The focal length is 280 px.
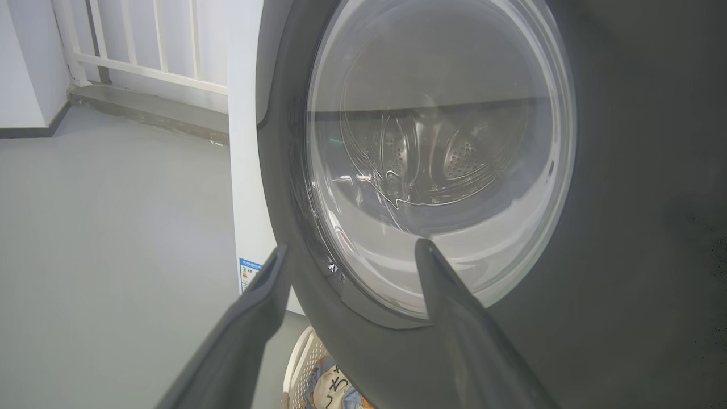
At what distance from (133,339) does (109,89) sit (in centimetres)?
161.4

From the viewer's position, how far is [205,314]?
59.3 centimetres

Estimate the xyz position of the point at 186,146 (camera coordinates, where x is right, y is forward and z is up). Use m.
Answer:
(-0.819, 1.257, 0.340)

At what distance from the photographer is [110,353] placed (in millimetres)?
489

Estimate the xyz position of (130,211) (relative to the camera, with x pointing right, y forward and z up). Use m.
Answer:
(-0.710, 0.821, 0.030)

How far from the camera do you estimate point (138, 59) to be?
51.40 inches

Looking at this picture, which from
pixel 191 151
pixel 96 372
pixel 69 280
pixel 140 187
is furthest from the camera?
pixel 191 151

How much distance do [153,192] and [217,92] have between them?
66.8 cm

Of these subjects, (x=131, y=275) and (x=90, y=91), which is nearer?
(x=131, y=275)

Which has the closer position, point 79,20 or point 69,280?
point 69,280

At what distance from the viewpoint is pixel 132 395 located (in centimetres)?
44.4

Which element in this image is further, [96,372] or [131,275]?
[131,275]

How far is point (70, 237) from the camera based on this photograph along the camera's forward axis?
27.10 inches

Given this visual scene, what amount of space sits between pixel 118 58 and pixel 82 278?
132.8 centimetres

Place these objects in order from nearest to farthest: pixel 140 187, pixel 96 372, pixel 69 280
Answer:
pixel 96 372
pixel 69 280
pixel 140 187

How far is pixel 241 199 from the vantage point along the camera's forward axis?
0.487m

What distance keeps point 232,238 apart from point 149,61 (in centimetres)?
116.3

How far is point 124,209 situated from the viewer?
820 mm

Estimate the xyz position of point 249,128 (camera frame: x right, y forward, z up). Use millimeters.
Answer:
(-175, 417, 139)

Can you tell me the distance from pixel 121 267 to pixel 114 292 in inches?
3.24

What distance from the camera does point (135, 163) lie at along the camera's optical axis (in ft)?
3.427

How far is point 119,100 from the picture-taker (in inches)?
53.30

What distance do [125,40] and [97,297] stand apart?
1373mm
